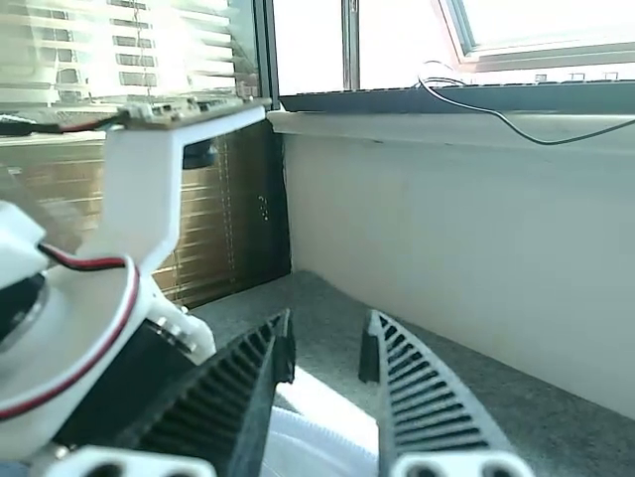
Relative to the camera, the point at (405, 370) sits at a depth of 10.1 cm.
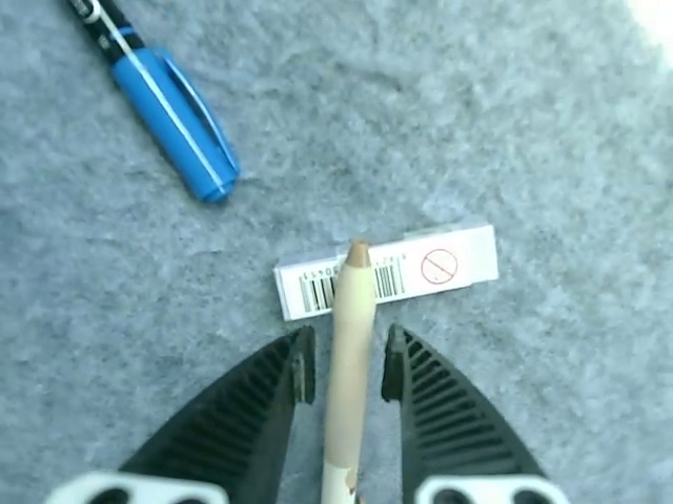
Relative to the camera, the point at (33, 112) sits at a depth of 13.0 cm.
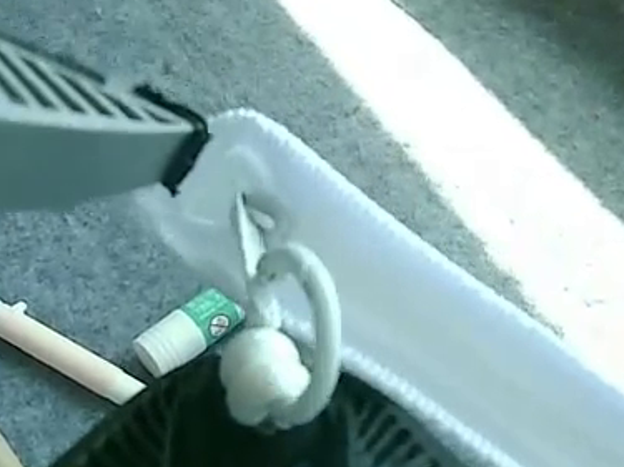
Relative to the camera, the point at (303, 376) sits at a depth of 11.2 cm.
